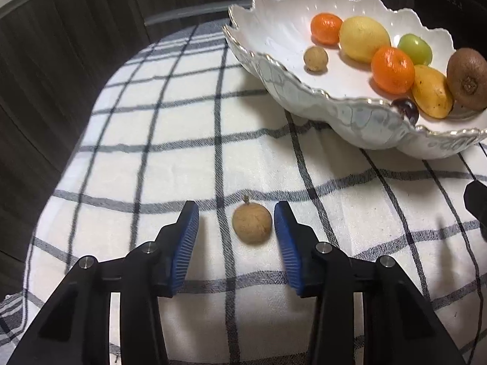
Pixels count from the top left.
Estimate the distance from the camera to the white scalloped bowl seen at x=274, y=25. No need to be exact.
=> around 23 centimetres
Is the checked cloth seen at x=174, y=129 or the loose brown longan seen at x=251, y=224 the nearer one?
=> the loose brown longan
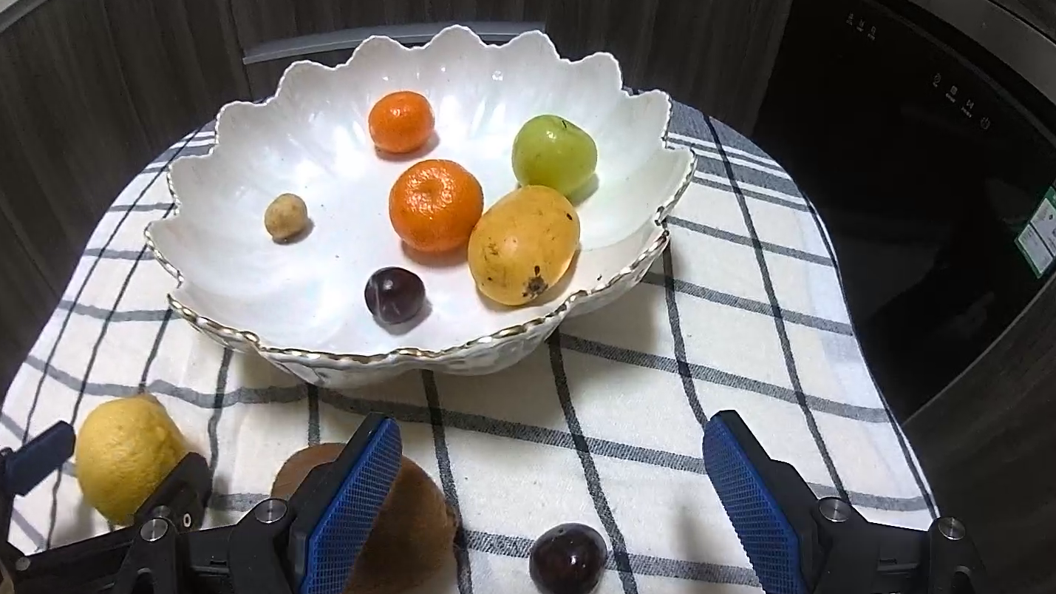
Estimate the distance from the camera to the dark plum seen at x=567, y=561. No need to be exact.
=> around 13 centimetres
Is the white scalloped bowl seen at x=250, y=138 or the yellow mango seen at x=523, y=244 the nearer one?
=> the yellow mango
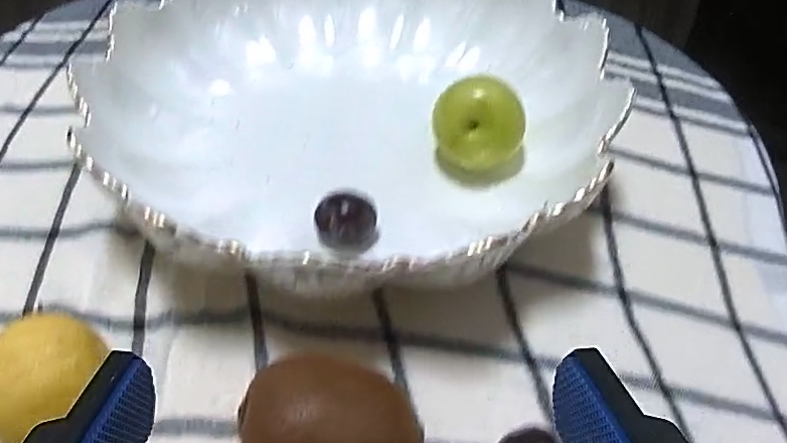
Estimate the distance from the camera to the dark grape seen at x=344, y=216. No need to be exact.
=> around 28 centimetres
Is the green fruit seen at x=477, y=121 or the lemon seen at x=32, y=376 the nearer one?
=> the lemon
